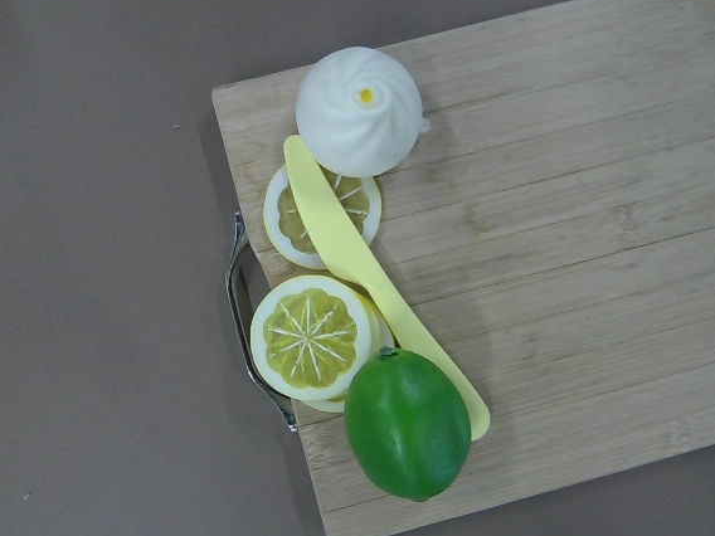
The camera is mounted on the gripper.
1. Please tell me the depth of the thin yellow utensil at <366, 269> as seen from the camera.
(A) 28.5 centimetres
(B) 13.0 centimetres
A
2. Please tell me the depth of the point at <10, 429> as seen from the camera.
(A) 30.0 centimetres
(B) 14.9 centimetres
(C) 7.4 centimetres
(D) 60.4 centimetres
A
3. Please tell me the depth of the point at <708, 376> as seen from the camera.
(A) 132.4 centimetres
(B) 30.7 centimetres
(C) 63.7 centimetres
B
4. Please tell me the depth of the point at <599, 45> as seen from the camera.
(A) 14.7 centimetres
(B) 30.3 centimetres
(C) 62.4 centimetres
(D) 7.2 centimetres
B
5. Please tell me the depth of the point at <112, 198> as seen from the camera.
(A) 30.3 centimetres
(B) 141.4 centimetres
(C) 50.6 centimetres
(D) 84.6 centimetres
A
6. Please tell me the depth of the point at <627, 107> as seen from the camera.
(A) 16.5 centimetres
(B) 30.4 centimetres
B
